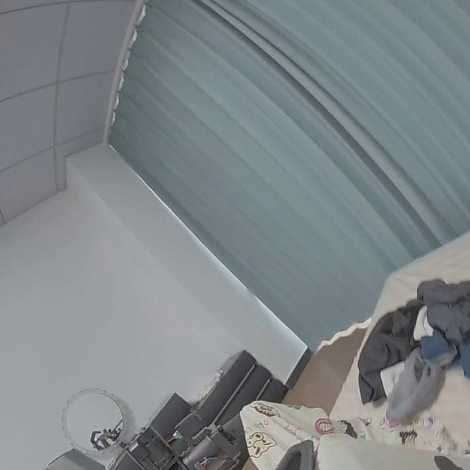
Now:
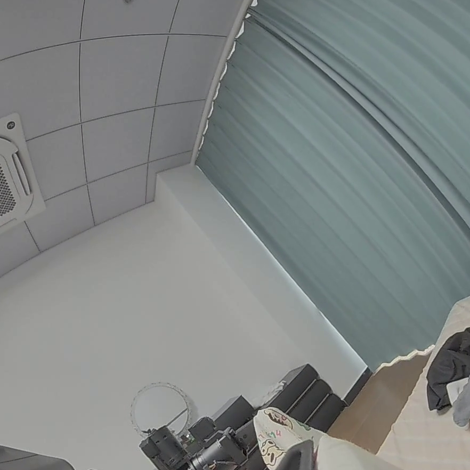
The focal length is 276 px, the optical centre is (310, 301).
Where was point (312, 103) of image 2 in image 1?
[226, 65]
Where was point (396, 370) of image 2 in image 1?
[337, 347]
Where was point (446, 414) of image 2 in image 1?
[381, 408]
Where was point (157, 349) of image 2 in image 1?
[81, 353]
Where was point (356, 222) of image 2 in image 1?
[280, 194]
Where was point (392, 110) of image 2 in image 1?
[314, 68]
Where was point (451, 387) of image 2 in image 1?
[385, 375]
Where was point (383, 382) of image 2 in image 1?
[325, 361]
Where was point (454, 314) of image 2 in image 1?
[388, 288]
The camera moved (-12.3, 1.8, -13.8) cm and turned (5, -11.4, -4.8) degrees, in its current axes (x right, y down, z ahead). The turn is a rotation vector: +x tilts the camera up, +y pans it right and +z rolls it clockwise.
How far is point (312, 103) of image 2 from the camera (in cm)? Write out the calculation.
Same point in image 1: (226, 65)
Lens distortion: too large to triangulate
Depth ≈ 161.3 cm
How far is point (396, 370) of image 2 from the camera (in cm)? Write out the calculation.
Same point in image 1: (337, 347)
Lens distortion: small
Corrected for the turn = (337, 347) rotated by (-5, 11.4, 4.8) degrees = (390, 379)
Parallax in y = 379 − 370 = 9 px, too small to triangulate
Depth ≈ 239.3 cm
